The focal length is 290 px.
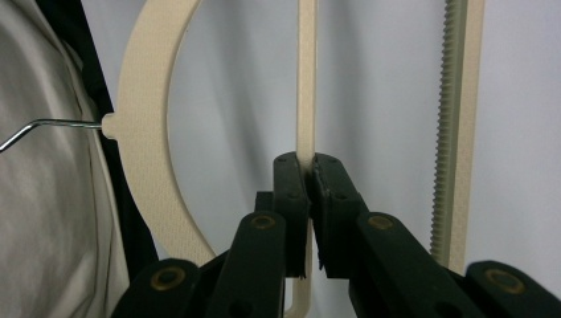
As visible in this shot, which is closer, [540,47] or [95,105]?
[540,47]

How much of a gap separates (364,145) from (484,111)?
7.1cm

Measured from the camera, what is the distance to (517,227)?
0.169 m

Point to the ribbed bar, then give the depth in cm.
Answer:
(455,126), 8.3 cm

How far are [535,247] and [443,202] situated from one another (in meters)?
0.133

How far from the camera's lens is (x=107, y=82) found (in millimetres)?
179

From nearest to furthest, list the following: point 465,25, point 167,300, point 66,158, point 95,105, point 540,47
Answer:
point 167,300 < point 465,25 < point 540,47 < point 66,158 < point 95,105

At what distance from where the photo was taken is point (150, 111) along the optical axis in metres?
0.083

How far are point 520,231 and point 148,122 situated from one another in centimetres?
20.7

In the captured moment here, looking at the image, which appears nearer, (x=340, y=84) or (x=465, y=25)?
(x=465, y=25)

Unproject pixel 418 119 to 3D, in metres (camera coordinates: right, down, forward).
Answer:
(0.081, -0.023, 0.168)

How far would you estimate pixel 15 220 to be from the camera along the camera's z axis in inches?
6.39

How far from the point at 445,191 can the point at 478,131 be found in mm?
104

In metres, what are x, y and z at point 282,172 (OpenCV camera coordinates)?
(0.001, 0.004, 0.084)

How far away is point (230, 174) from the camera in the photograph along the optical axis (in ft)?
0.587

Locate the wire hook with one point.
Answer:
[53, 122]

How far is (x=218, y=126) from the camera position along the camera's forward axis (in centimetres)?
17.7

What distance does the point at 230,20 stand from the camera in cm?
17.1

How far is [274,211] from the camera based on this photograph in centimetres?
7.3
